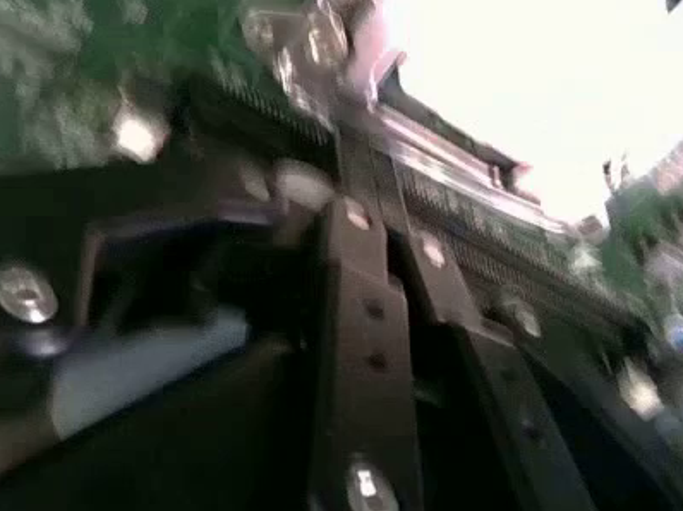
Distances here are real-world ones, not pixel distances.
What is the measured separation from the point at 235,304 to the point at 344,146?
5.1 cm

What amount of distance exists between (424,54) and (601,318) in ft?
0.317

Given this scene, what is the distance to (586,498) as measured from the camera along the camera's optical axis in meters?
0.079

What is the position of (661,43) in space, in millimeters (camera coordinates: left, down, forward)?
(-65, -43, 140)

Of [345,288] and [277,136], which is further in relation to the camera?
[277,136]

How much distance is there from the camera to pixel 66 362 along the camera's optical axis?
71 mm

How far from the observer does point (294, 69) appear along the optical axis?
145 mm

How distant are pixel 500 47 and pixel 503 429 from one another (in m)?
0.085

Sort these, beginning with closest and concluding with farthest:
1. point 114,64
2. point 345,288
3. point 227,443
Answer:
point 227,443
point 345,288
point 114,64

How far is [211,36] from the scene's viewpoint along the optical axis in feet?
0.474

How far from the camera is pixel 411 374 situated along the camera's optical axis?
8.4cm

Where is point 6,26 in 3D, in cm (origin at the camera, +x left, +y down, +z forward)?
(7.4, -5.1, 14.3)

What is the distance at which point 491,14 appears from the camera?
0.442 feet

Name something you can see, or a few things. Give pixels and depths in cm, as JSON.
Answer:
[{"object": "cpu", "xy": [558, 11], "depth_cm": 13.4}]

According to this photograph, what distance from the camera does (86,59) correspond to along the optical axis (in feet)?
0.483

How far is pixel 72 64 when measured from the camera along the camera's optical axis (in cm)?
14.8

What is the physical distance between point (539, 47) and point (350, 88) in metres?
0.039

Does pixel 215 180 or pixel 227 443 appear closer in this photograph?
pixel 227 443
